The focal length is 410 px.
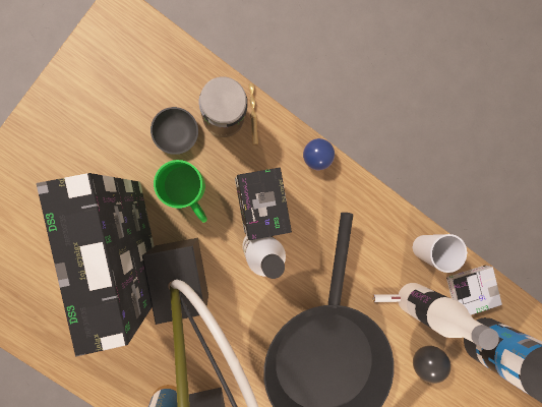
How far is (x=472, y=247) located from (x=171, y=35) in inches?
54.44

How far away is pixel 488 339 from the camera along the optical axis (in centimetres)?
57.1

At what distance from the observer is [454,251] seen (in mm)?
745

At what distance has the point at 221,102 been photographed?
61.6cm

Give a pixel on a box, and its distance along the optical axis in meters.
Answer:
(262, 204), 0.611 meters

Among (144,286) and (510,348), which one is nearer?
(144,286)

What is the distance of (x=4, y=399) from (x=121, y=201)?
1318mm

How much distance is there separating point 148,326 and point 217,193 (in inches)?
10.67

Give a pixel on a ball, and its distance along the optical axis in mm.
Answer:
(431,364), 742 mm

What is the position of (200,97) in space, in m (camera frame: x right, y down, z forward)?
(-0.105, -0.158, 0.614)

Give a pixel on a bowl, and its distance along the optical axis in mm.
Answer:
(174,130), 739 mm

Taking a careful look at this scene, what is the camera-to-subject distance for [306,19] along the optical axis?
1.52 m

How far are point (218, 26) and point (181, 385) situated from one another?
4.369 feet

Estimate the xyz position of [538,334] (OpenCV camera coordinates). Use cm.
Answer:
(53.6, 26.2, 83.2)

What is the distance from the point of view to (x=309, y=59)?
152.7 cm

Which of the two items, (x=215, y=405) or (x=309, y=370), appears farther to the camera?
(x=309, y=370)

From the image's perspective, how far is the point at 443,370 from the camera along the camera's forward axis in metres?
0.74

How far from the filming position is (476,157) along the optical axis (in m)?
1.61

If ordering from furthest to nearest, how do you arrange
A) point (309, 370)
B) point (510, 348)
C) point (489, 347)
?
point (309, 370), point (510, 348), point (489, 347)

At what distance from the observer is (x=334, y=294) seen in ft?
2.41
